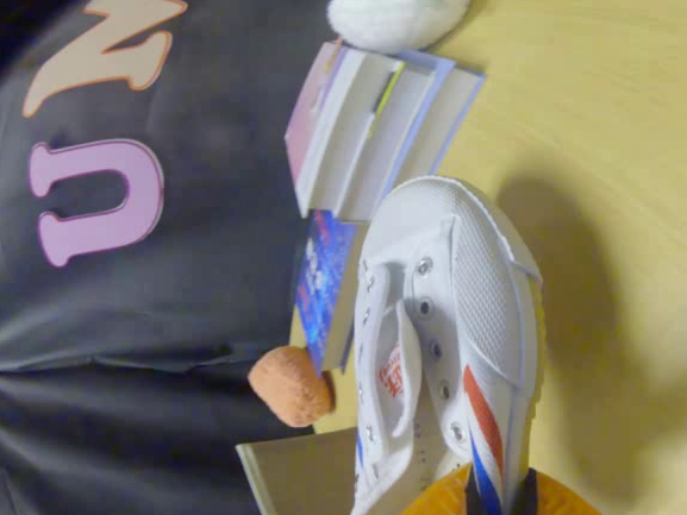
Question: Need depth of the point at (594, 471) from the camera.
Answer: around 16.5 centimeters

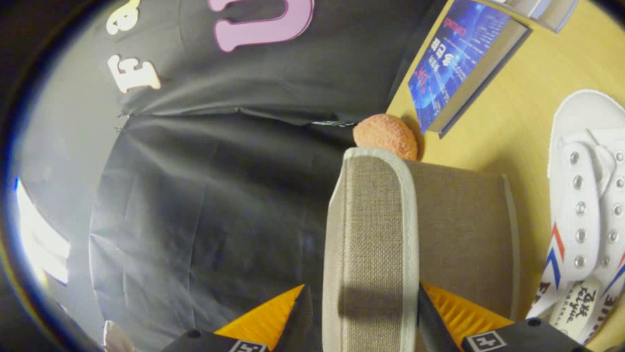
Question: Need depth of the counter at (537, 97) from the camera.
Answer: around 11.6 centimeters

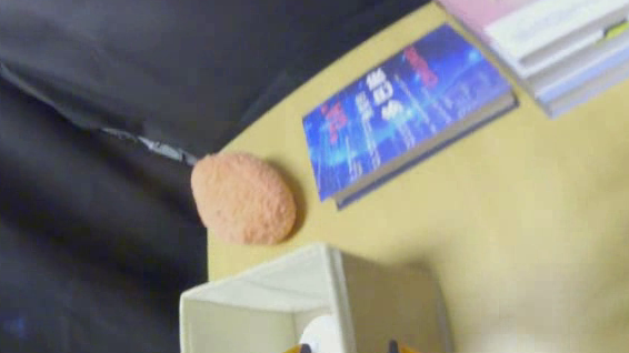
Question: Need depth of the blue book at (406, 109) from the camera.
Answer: around 38.6 centimeters

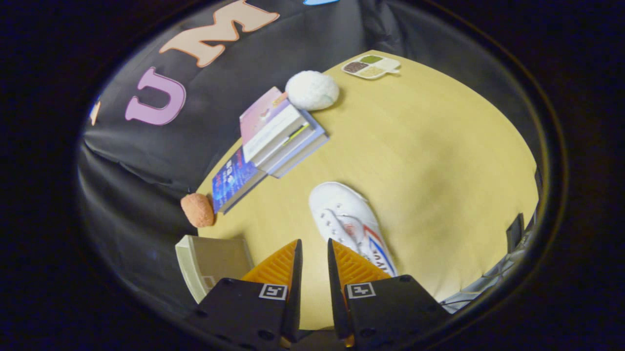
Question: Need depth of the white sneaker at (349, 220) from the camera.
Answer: around 25.5 centimeters

